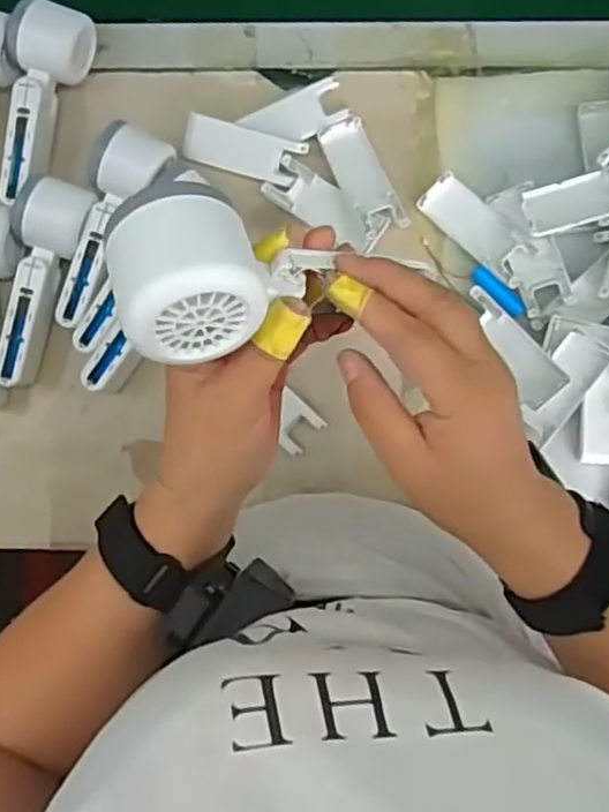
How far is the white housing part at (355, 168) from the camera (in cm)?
62.3
